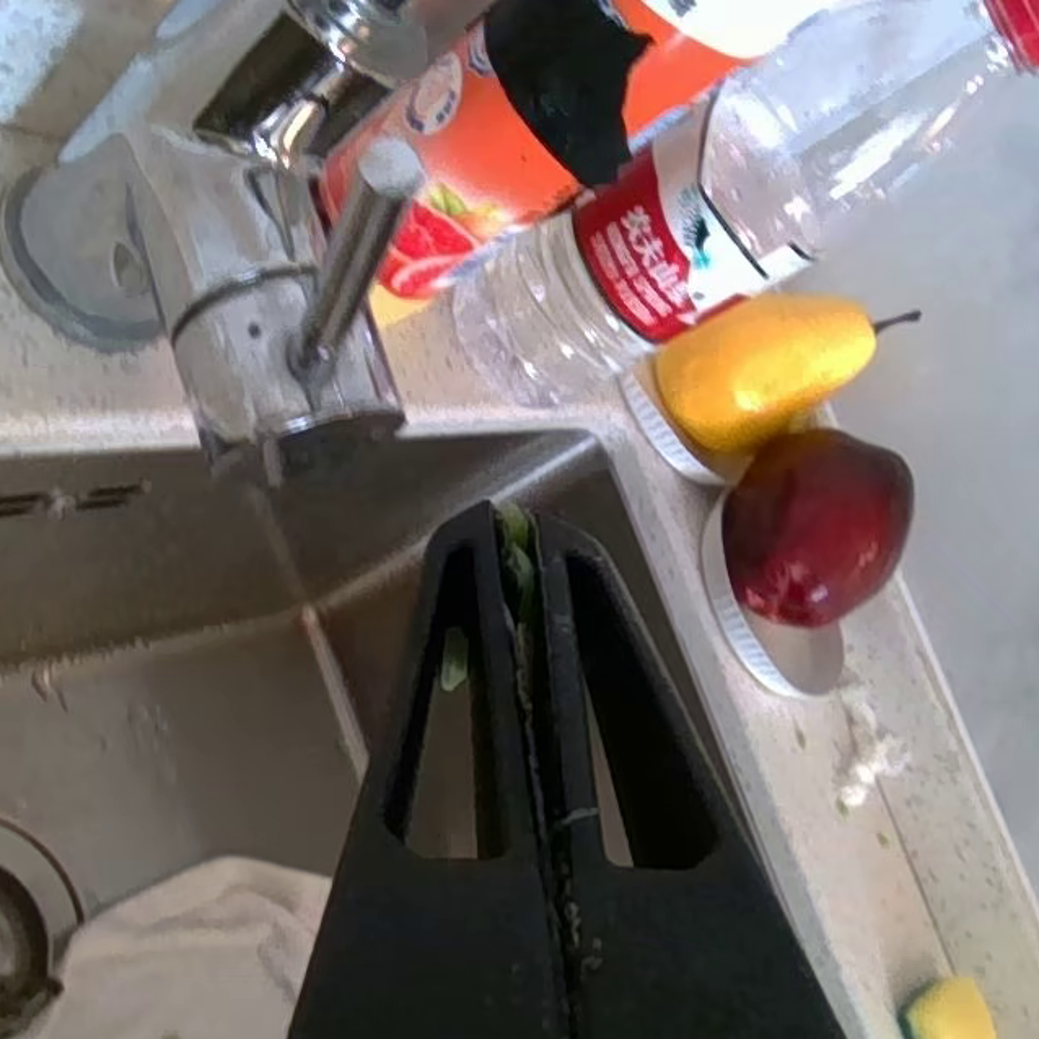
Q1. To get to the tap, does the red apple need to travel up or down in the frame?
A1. up

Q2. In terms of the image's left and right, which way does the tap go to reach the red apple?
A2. right

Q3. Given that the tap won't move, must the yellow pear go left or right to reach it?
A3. left

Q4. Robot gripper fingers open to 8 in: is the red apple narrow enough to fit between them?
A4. Yes.

